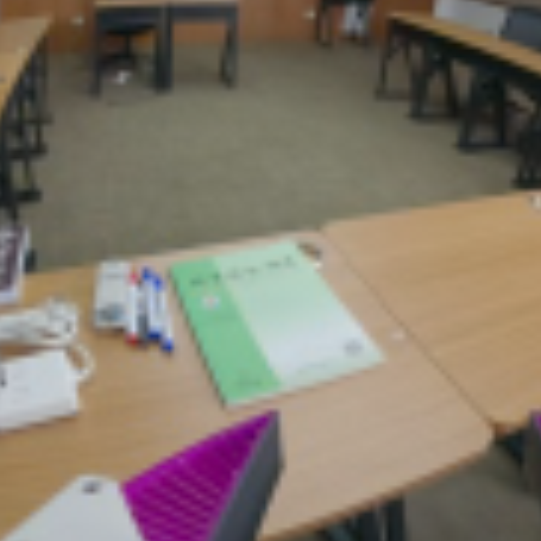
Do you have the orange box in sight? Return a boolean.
False
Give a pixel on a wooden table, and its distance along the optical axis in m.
(520, 276), 0.80 m
